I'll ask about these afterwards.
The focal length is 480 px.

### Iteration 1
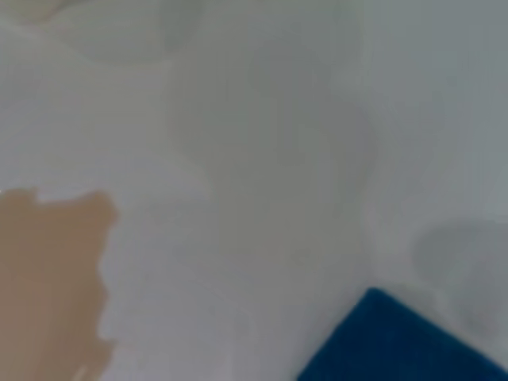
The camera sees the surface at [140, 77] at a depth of eleven inches.
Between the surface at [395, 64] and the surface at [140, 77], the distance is five inches.

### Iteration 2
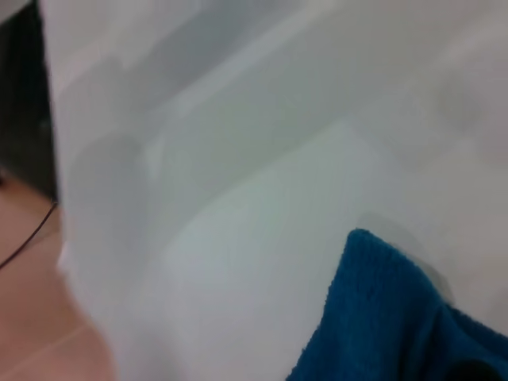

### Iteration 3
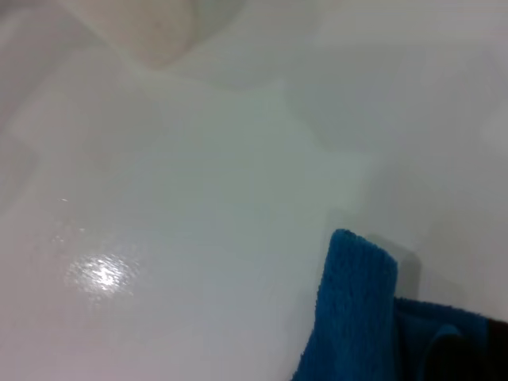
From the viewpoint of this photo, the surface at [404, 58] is ten inches away.
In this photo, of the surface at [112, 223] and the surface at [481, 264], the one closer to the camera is the surface at [481, 264].
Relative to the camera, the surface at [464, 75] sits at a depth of nine inches.
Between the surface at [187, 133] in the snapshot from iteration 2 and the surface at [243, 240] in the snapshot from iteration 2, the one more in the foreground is the surface at [243, 240] in the snapshot from iteration 2.
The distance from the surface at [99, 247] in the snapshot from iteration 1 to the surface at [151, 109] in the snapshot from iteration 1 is three inches.
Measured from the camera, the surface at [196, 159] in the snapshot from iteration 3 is eleven inches away.
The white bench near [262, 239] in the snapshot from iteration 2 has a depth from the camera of ten inches.
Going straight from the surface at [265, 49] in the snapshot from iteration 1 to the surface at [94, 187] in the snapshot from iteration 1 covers five inches.
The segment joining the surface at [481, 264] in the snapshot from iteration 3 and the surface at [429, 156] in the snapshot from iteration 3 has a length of two inches.
